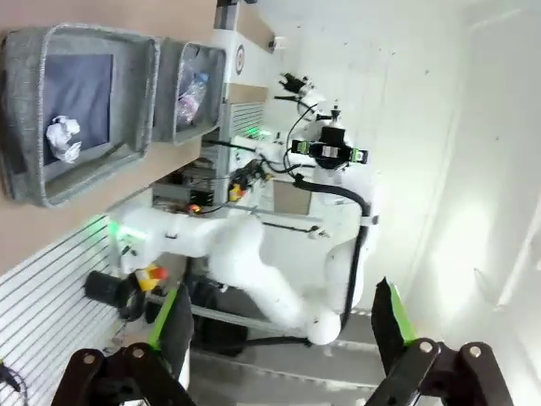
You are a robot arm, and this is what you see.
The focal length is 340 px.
farther target (the spot at pixel <314, 205>, the paper ball at <62, 135>): the spot at pixel <314, 205>
farther target (the spot at pixel <392, 269>, the spot at pixel <145, 358>): the spot at pixel <392, 269>
distance the spot at pixel <366, 76> to the paper ball at <62, 135>: 326 cm
distance camera to the spot at pixel <418, 299>: 333 cm
the spot at pixel <328, 9> depth (from camera): 302 cm
the spot at pixel <301, 45> to the spot at pixel <392, 269> straight line: 270 cm
measured depth of the spot at pixel <366, 76>: 316 cm
